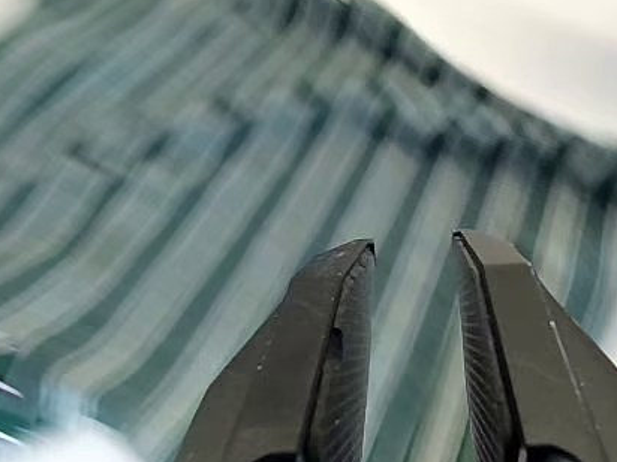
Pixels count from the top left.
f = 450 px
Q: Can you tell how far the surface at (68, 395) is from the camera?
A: 20.8 cm
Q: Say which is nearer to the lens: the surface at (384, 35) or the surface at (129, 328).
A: the surface at (129, 328)
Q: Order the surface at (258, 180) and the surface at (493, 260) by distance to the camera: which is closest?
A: the surface at (493, 260)
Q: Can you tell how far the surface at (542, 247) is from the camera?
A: 23.4 cm
